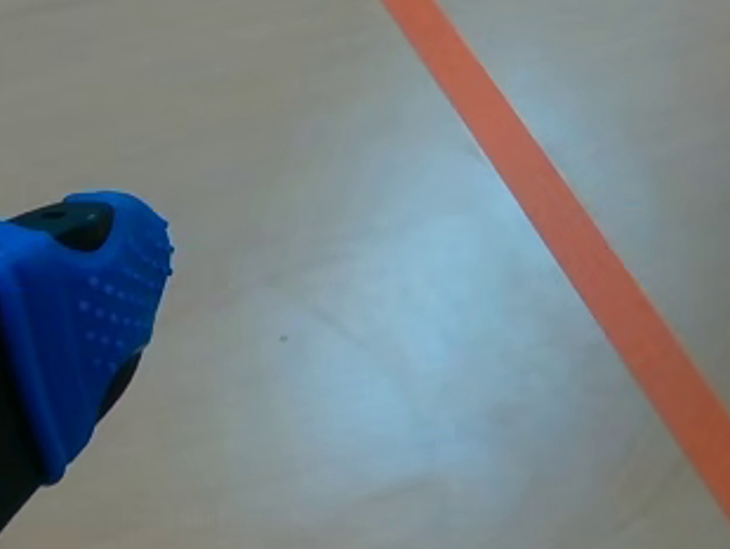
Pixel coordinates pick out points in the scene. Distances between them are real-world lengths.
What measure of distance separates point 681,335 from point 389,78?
14.1cm

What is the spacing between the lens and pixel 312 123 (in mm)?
331

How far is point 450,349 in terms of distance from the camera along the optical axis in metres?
0.286

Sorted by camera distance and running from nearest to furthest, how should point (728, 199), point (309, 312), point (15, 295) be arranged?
point (15, 295) < point (309, 312) < point (728, 199)

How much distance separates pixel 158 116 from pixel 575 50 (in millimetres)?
160

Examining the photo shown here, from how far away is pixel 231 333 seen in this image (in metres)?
0.288

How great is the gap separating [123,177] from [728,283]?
0.205m

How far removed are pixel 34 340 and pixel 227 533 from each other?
0.579ft

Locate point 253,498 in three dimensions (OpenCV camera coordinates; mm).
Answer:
(-30, 60, 262)

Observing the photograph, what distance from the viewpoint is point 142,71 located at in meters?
0.342

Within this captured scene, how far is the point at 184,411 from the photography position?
27.5cm

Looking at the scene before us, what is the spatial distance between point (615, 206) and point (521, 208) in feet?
0.110

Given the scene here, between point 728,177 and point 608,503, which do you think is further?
point 728,177

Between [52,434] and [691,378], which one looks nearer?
[52,434]

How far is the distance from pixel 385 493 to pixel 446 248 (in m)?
0.083

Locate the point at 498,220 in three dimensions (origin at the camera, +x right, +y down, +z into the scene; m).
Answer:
(0.045, -0.019, 0.311)

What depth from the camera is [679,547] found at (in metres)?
0.255

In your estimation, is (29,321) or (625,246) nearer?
(29,321)

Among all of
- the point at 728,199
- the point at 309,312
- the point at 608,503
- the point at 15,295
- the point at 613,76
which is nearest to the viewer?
the point at 15,295

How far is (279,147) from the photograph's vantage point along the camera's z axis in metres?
0.325

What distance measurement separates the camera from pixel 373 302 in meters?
0.294

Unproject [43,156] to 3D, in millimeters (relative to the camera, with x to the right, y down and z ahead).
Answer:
(-108, -40, 321)

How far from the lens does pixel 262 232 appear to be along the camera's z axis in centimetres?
30.7
